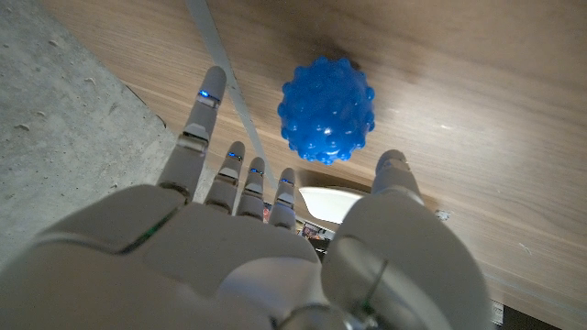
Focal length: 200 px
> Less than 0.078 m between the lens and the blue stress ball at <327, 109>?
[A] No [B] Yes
[A] No
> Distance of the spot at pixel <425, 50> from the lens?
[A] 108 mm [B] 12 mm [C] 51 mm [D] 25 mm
[A] 108 mm
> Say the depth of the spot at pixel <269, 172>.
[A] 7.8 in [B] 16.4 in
[B] 16.4 in
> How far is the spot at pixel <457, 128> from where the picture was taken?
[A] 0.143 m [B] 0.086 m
[A] 0.143 m
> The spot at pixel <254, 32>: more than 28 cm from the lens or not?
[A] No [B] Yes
[A] No
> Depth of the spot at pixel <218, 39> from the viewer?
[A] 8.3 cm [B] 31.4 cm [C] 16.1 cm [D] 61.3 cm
[C] 16.1 cm
